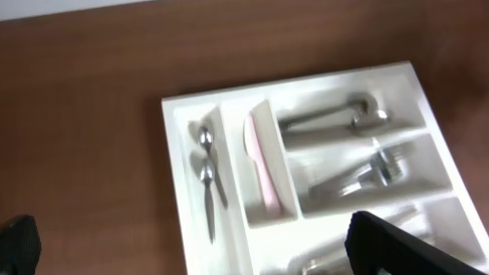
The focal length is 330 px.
Input: The gripper needs to line up with the spoon near (207, 173); what side-to-side move does that take? Give it in cm.
Output: right: 1.8
Input: Would the spoon near (207, 173) remain out ahead of the end effector after it moves 20 cm forward? Yes or no?
Output: yes
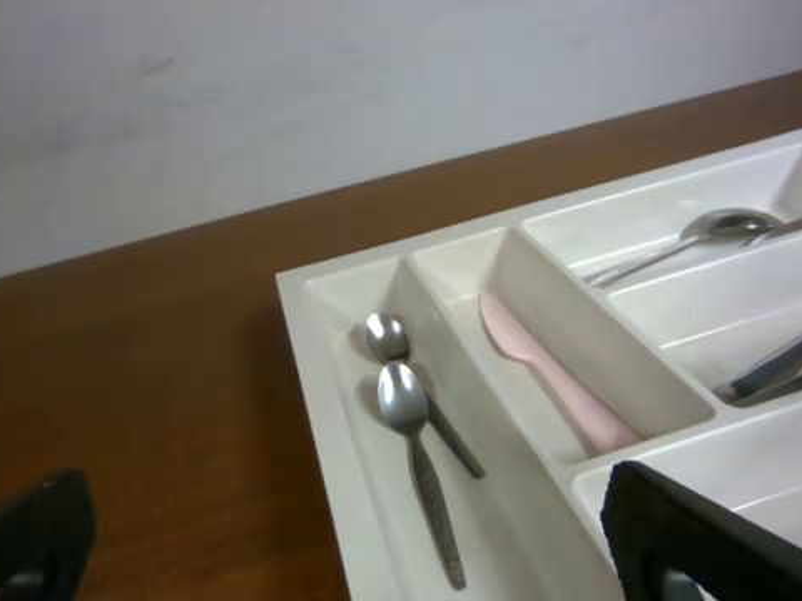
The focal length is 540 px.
Input: The gripper needs to line up with the spoon near (727, 222); what side-to-side move does that take? Give it in cm.
Output: right: 28.4
Input: Would the utensil near (401, 393) remain out ahead of the end effector after it moves 8 cm forward? Yes or no?
Output: yes
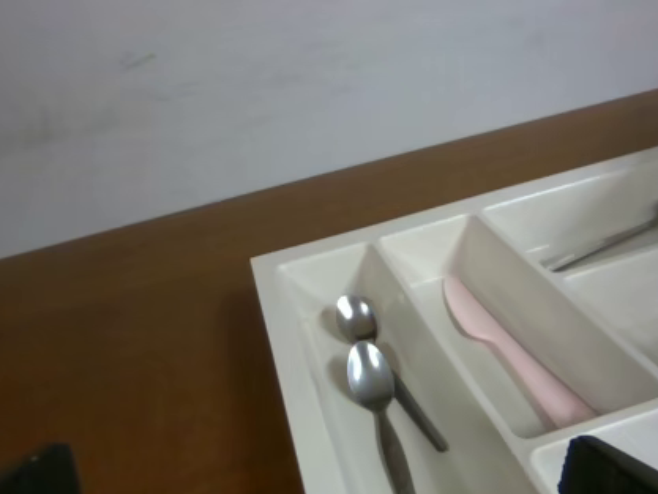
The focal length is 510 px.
Input: The gripper needs to line up with the utensil near (370, 371); what side-to-side move does that take? Give it in cm.
Output: right: 2.9
Input: Would the utensil near (370, 371) remain out ahead of the end effector after it moves 40 cm forward? Yes or no?
Output: no
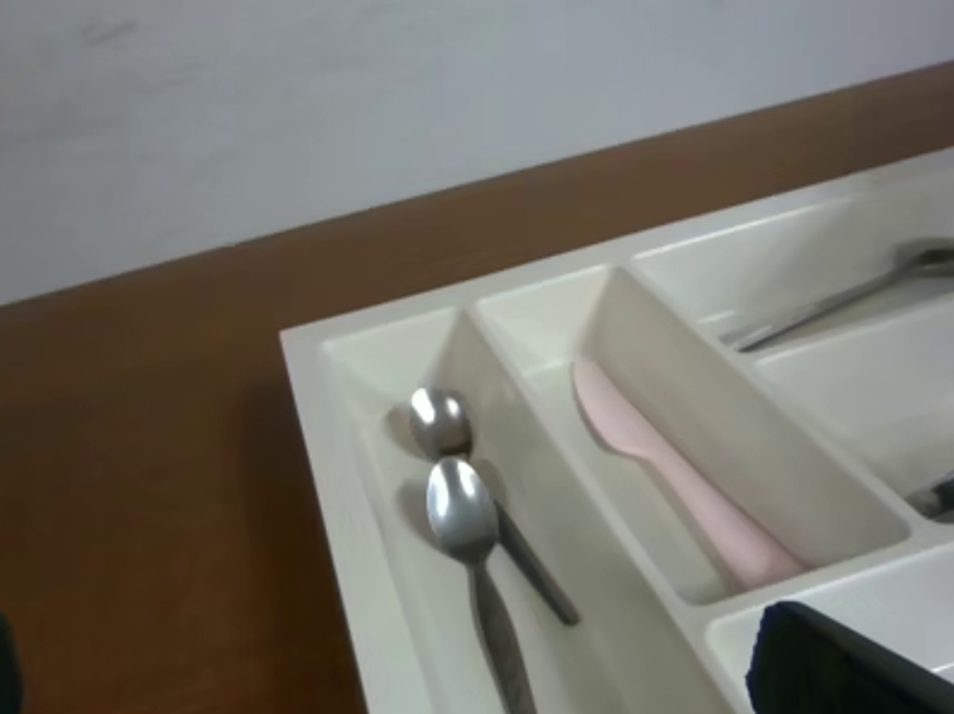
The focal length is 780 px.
Input: The gripper needs to line up with the utensil near (461, 504); what side-to-side move does that take? Give it in cm.
Output: right: 2.9
Input: Would the utensil near (461, 504) remain out ahead of the end effector after it moves 8.5 cm forward? Yes or no?
Output: yes
